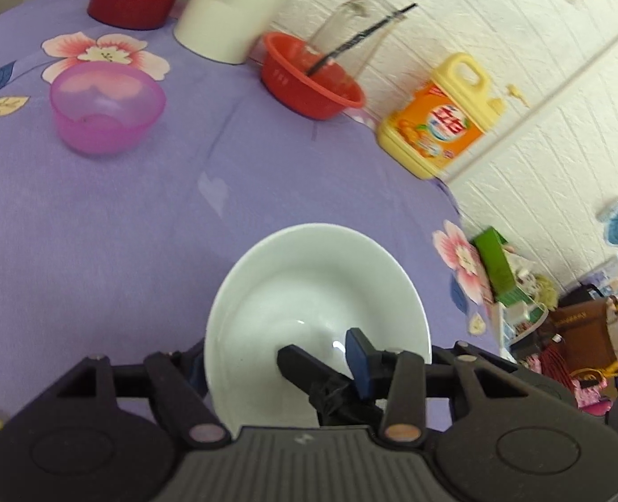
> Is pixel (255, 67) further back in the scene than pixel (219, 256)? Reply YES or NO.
YES
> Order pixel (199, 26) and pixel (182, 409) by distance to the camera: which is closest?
pixel (182, 409)
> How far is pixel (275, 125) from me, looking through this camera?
about 407 millimetres
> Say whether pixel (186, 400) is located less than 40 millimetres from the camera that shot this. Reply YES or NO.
NO
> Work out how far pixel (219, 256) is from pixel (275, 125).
about 227 millimetres
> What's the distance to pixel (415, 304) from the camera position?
about 158 millimetres
